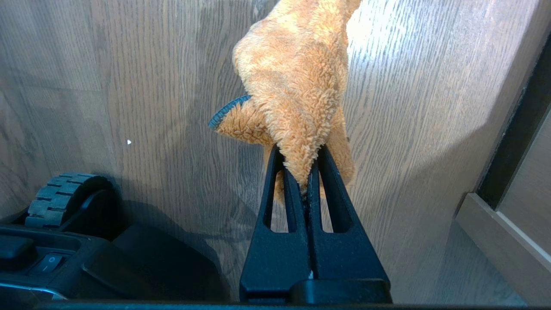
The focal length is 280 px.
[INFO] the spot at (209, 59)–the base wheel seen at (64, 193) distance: 29.1 centimeters
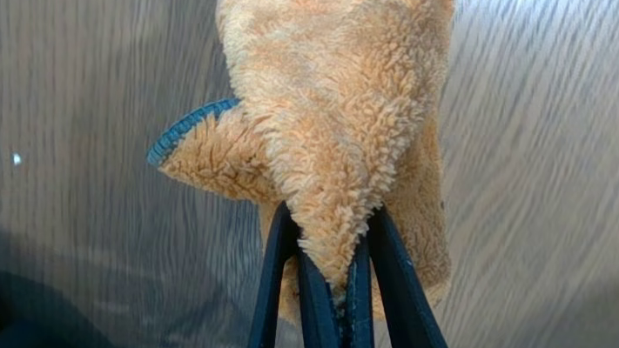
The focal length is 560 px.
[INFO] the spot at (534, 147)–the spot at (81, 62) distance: 34.3 centimeters
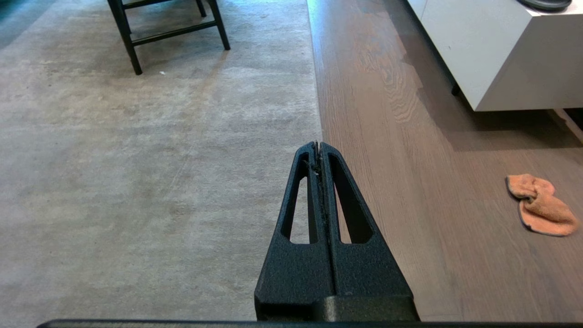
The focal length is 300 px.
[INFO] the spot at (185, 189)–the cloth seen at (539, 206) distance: 100.8 centimeters
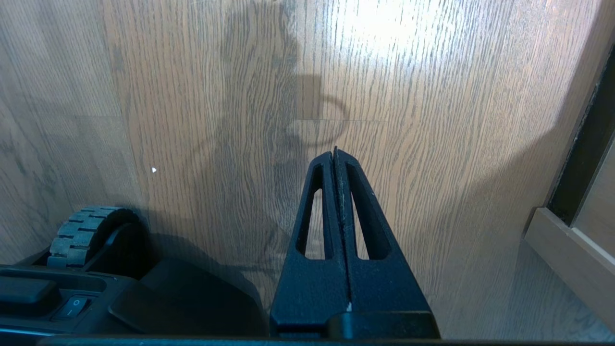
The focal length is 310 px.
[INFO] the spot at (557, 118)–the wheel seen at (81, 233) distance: 66.2 centimeters
